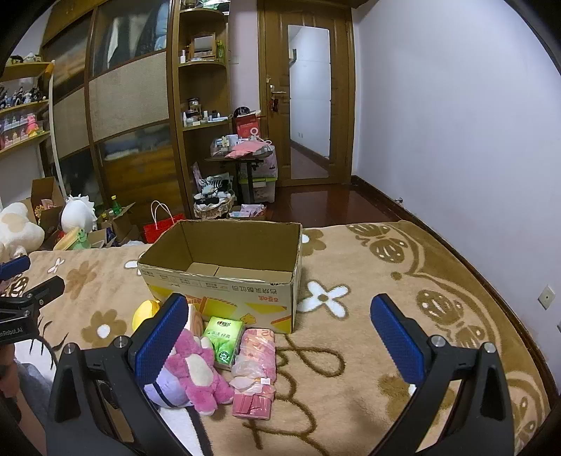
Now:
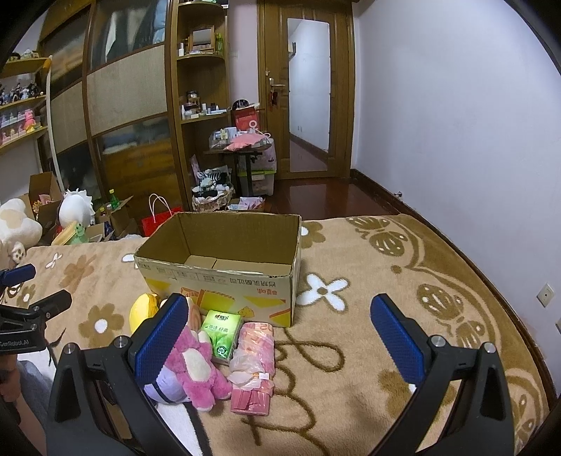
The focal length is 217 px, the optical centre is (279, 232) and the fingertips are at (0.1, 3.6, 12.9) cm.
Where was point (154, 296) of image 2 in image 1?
[156, 302]
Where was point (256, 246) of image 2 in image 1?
[258, 254]
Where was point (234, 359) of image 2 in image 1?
[236, 365]
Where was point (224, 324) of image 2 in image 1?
[227, 331]
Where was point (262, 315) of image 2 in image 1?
[263, 322]
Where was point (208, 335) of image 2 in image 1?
[211, 341]
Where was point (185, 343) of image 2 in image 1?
[188, 349]
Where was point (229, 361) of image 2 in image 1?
[231, 367]
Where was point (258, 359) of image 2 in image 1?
[259, 365]
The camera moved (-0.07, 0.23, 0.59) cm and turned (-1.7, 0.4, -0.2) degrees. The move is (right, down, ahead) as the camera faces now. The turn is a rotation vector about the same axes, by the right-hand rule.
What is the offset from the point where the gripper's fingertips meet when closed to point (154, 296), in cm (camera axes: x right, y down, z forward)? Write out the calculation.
Same point in image 1: (156, 302)
Lens distortion: too large to triangulate
Estimated depth ≈ 28.7 cm
Right of the camera ≈ -19.7 cm
Down from the camera ≈ 9.9 cm
Offset = (right, down, depth) - fingertips = (-19.7, 9.9, 28.7) - (0.1, 3.6, 12.9) = (-19.8, 6.3, 15.8) cm
Would closing now pinch that exact spot? no
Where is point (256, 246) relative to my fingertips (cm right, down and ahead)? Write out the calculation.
Same point in image 1: (258, 254)
Lens distortion: small
With the camera's turn undone = (258, 254) rotated by (1.7, -0.4, 0.2) degrees = (256, 247)
Disparity in y = 247 - 246 = 1 px, too small to triangulate
Estimated depth ≈ 39.5 cm
Right of the camera = (x - centre x) × depth / focal length = (256 - 279) × 39.5 / 217 = -4.2 cm
Down from the camera = (y - centre y) × depth / focal length = (246 - 232) × 39.5 / 217 = 2.5 cm
Offset = (right, down, depth) - fingertips = (-4.2, 2.5, 39.5) - (0.1, 3.6, 12.9) = (-4.3, -1.1, 26.6) cm
Would closing now pinch that exact spot? no
